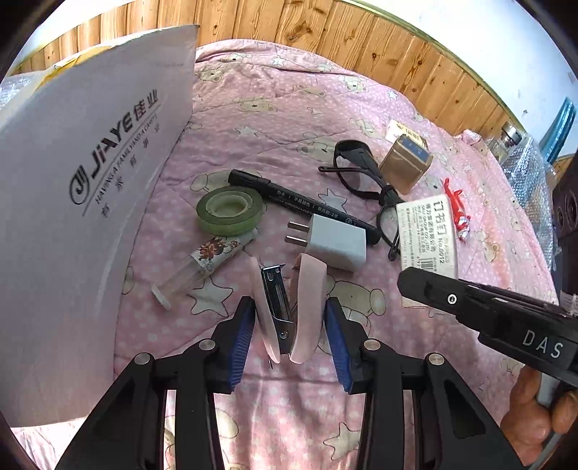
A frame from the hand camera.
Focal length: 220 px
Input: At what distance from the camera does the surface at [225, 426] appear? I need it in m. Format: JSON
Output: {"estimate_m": 0.089}
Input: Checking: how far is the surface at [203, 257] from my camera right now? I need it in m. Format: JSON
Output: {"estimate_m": 0.133}
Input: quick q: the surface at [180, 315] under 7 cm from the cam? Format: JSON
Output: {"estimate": false}
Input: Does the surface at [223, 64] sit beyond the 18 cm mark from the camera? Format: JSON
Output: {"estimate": true}
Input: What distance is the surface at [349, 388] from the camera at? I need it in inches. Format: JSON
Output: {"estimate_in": 2.6}
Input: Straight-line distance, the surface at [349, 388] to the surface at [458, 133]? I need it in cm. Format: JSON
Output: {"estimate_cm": 74.4}
